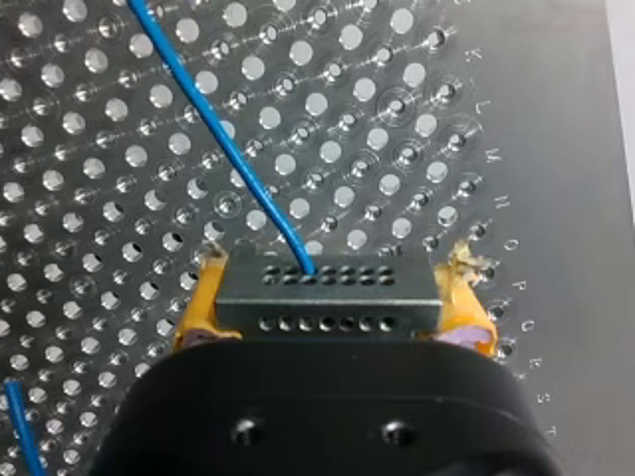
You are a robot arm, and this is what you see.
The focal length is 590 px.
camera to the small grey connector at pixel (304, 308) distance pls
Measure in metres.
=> 0.113
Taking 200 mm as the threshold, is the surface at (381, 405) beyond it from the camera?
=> no
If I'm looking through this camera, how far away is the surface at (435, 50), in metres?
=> 0.230
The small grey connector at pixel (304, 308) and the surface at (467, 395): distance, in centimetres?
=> 4.2
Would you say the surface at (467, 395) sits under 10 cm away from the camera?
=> yes
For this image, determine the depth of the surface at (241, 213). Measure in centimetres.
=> 26.2
